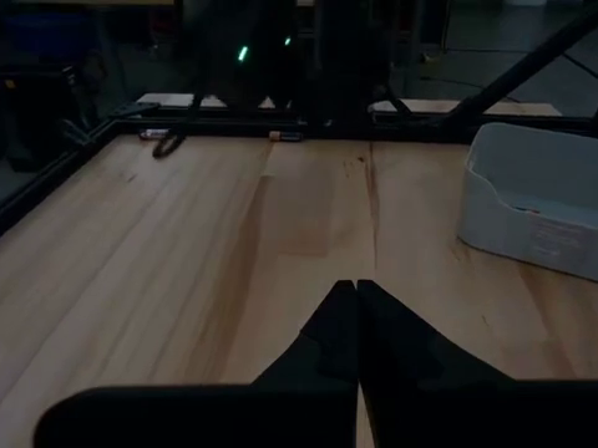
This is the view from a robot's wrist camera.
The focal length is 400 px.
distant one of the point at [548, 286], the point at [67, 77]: the point at [67, 77]
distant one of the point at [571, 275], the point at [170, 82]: the point at [170, 82]
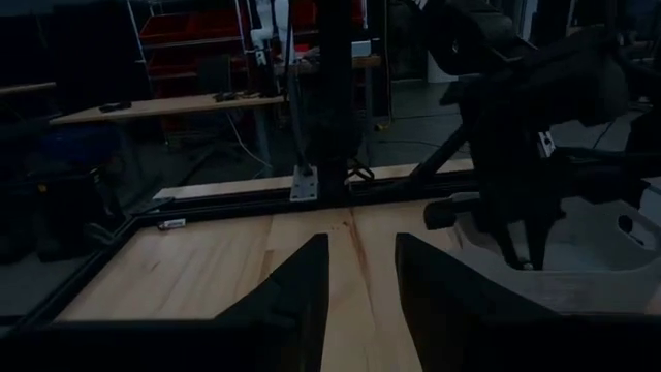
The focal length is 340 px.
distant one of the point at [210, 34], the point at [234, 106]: the point at [210, 34]
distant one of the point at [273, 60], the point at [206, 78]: the point at [206, 78]
